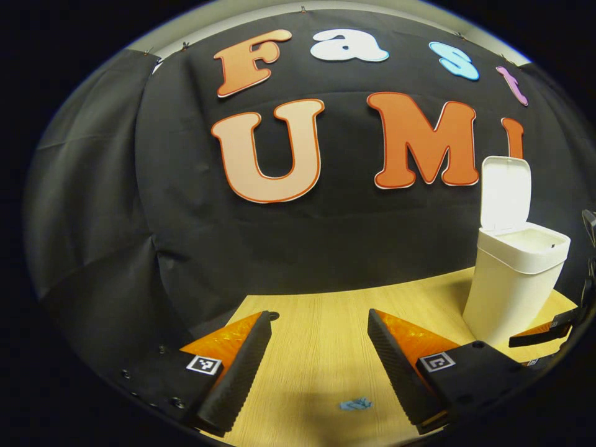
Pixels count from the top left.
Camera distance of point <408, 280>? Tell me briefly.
Roughly 57.7cm from the viewpoint.
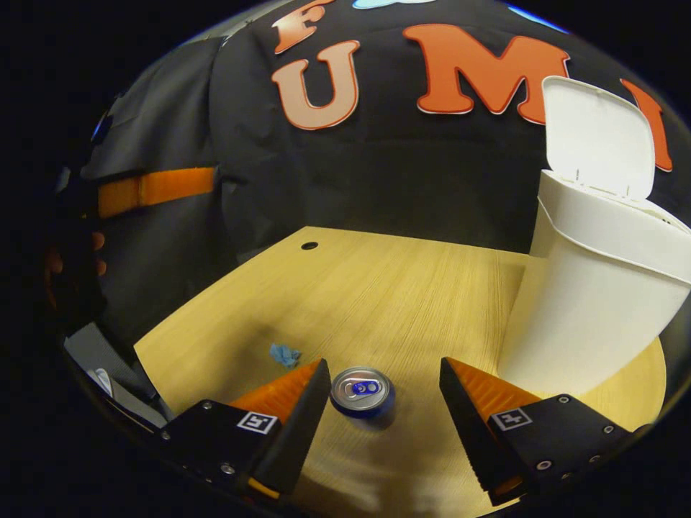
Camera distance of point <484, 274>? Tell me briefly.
Roughly 43.0cm from the viewpoint.
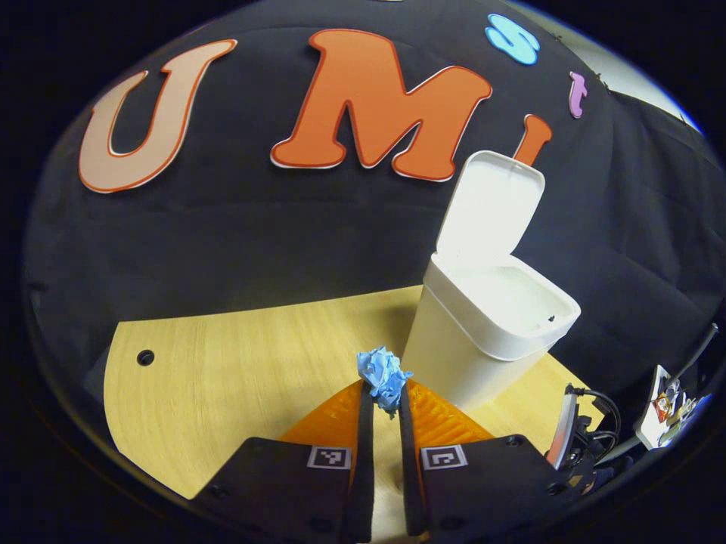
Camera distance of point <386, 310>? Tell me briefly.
Roughly 62.6cm from the viewpoint.
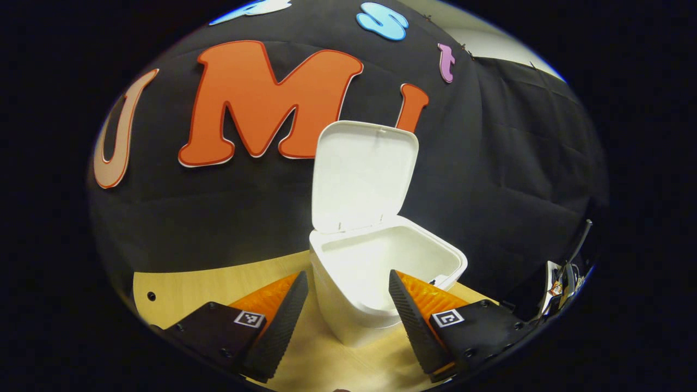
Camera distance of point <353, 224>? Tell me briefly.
Roughly 31.7cm from the viewpoint.
